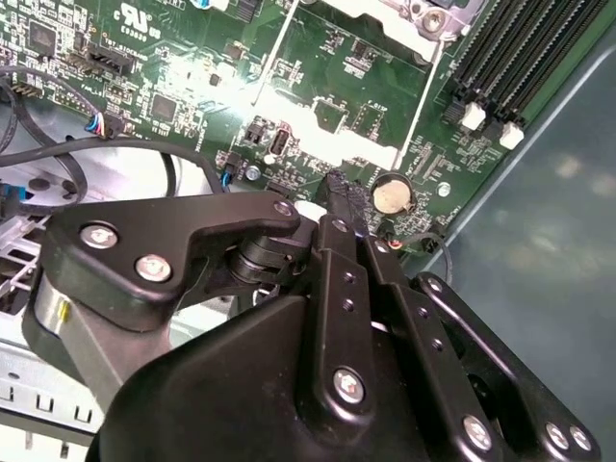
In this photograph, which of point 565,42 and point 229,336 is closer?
point 229,336

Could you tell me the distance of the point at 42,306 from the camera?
2.89 inches

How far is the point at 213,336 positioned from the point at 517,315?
129 millimetres

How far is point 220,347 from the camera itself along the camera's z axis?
2.60 inches

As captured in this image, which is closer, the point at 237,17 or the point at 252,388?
the point at 252,388

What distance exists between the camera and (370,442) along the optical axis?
63 millimetres

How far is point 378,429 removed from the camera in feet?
0.22

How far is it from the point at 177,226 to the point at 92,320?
0.085 feet

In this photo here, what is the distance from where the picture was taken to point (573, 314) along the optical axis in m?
0.13

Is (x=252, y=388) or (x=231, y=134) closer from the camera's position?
(x=252, y=388)

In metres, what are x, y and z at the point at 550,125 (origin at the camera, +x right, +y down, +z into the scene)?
(0.110, -0.047, 0.171)

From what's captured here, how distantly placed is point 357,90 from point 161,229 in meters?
0.13

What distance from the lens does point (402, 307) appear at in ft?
0.31

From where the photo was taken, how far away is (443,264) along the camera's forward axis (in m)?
0.21

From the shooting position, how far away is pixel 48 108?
202 mm

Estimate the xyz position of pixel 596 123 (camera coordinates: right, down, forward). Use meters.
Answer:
(0.113, -0.041, 0.147)

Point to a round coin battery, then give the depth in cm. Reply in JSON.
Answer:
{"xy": [391, 195], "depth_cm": 19.9}

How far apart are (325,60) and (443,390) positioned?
14.6 cm
